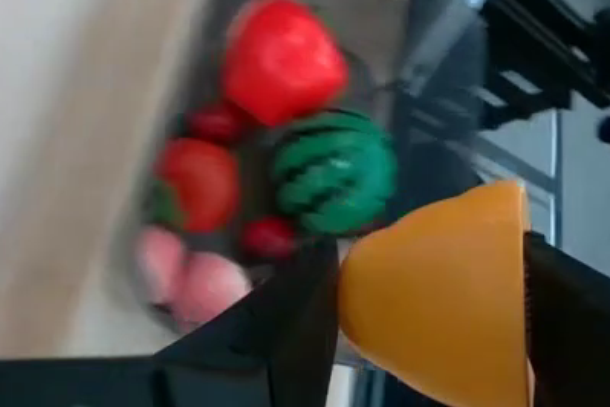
If the image is revealed gradually from the bottom up, which of the red strawberry near <280, 55> or the green striped ball appears first? Return JSON.
Answer: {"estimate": "the green striped ball"}
Plotting raw top-origin pixel (x, y) centers on a standard y-up chart, which point sits nearer the chart's bottom, the red strawberry near <280, 55> or the green striped ball? Return JSON.
Answer: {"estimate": "the red strawberry"}
